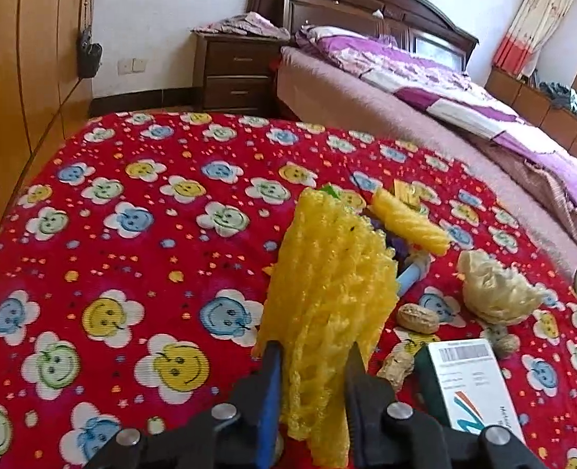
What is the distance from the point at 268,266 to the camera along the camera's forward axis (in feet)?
0.697

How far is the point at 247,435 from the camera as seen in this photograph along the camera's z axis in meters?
0.065

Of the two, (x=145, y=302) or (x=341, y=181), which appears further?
(x=341, y=181)

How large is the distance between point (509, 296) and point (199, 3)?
6.583 ft

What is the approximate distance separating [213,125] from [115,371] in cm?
30.5

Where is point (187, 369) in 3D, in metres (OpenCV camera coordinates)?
(-0.053, 0.067, 0.148)

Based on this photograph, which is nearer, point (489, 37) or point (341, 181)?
point (341, 181)

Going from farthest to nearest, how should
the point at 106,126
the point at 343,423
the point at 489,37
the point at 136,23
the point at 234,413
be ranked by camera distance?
the point at 489,37 → the point at 136,23 → the point at 106,126 → the point at 343,423 → the point at 234,413

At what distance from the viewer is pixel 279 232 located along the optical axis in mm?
240

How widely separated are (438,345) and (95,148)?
0.363 metres

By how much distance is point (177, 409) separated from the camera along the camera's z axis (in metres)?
0.131

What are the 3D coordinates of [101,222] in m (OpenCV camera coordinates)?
(-0.143, -0.012, 0.216)

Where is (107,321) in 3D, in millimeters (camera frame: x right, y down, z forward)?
(-105, 47, 159)

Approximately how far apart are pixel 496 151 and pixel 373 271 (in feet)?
3.315

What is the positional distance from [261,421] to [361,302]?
5.4cm

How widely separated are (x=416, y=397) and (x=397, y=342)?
3.7cm

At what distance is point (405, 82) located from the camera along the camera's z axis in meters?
1.253

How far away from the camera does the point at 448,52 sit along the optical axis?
2.214 m

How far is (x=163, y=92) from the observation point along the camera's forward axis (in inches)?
68.73

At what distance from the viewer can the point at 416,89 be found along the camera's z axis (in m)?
1.159

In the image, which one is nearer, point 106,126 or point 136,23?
point 106,126

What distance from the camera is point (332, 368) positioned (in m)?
0.098

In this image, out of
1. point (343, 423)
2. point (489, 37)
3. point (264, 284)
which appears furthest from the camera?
point (489, 37)
